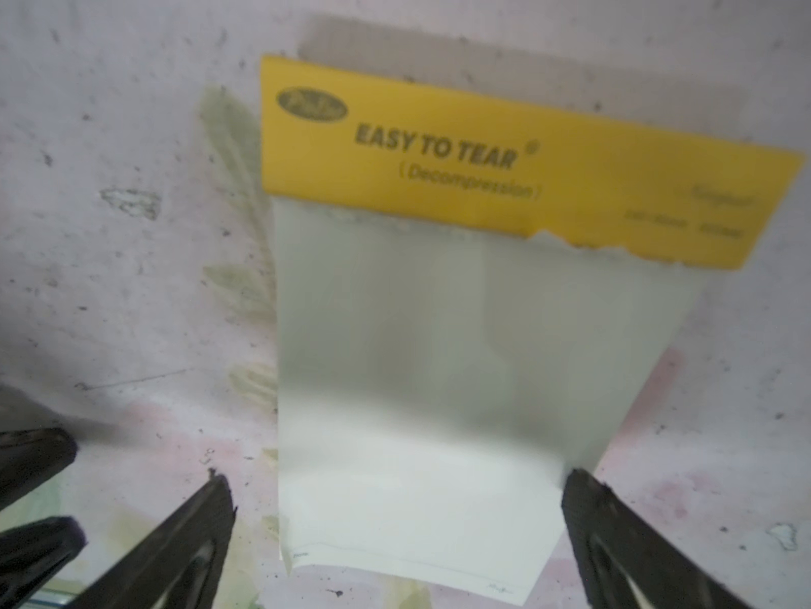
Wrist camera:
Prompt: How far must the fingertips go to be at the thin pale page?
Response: 14 mm

